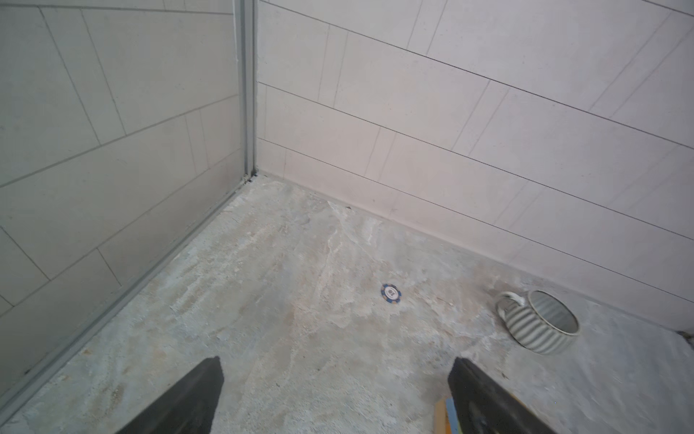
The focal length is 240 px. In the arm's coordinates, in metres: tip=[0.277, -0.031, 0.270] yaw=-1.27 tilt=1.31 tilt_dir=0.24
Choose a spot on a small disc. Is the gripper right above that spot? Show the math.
Small disc: at (391, 293)
Going straight down, the gripper lands: below the picture
Error right in the picture ≈ 0.176 m
Error up in the picture ≈ 0.234 m
Picture right, in the arm's axes = (cos(yaw), sin(yaw)) = (cos(-1.27), sin(-1.27)) = (0.296, -0.955)
Picture up, in the arm's axes = (-sin(yaw), cos(yaw)) = (0.955, 0.296)
Move = error right * picture right + error up * picture up = 0.176 * (0.296, -0.955) + 0.234 * (0.955, 0.296) = (0.276, -0.099) m
Target = tip + move = (0.277, -0.031) + (0.276, -0.099) = (0.553, -0.130) m
Distance to move = sqrt(0.276^2 + (-0.099)^2) = 0.293 m
Lined up (within 0.02 m)? 0.293 >= 0.02, so no
